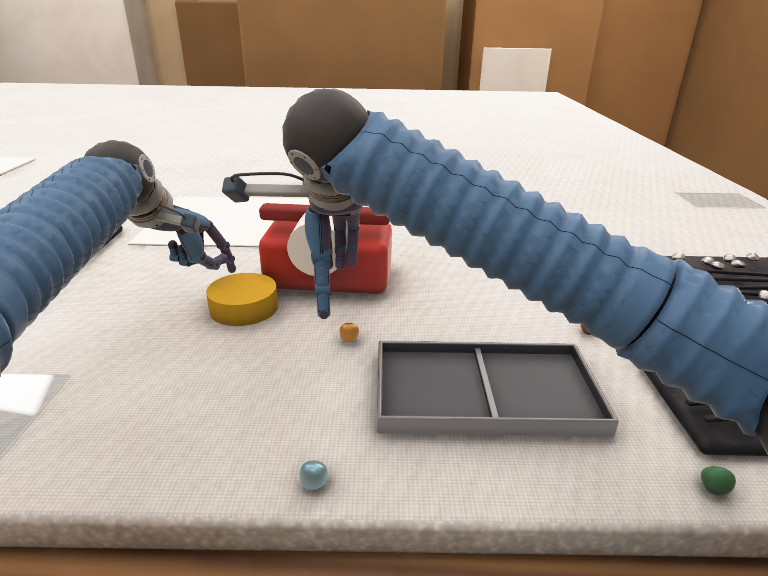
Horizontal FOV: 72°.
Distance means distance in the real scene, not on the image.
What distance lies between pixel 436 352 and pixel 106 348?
0.476m

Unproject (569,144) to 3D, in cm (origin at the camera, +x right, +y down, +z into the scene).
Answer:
(68.5, -53.0, 194.7)

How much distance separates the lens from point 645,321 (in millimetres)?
415

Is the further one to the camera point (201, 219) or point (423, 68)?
point (423, 68)

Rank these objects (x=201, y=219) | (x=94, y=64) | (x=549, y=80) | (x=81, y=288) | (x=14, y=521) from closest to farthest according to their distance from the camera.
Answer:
1. (x=14, y=521)
2. (x=201, y=219)
3. (x=81, y=288)
4. (x=549, y=80)
5. (x=94, y=64)

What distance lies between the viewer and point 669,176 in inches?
62.75

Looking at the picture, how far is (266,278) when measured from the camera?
0.881 m

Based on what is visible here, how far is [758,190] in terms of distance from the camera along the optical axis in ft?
9.868

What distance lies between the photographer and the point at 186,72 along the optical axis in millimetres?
4237

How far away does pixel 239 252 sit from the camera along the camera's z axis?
1062mm

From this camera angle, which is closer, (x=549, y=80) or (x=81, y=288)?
(x=81, y=288)

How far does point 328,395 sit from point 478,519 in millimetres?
246

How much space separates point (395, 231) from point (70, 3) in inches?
153.77

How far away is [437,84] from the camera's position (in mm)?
3612

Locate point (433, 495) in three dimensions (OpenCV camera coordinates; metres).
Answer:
(0.051, 0.213, 0.543)

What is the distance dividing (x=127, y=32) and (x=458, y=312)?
4038mm

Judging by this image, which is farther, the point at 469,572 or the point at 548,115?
the point at 548,115

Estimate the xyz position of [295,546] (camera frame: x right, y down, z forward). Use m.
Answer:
(-0.089, 0.259, 0.529)

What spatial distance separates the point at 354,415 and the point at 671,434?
378 mm

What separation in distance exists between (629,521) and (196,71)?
14.926 ft

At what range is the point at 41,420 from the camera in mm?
630

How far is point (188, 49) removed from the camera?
415.6cm

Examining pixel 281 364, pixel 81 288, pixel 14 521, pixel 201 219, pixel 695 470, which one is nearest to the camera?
pixel 14 521
